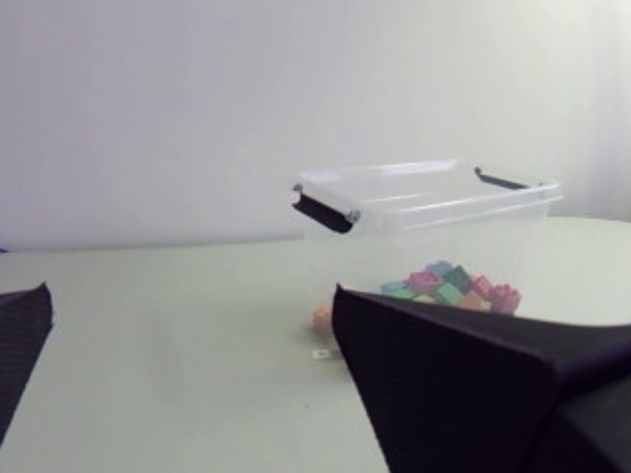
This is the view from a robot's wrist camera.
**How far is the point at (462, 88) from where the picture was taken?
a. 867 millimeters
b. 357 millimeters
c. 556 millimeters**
a. 867 millimeters

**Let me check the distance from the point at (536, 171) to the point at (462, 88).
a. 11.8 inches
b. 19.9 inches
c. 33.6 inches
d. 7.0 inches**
a. 11.8 inches

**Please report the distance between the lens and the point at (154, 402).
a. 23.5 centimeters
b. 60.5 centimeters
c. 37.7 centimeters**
c. 37.7 centimeters

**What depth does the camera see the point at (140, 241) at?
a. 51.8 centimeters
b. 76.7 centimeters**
b. 76.7 centimeters

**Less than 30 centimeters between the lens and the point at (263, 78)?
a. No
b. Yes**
a. No

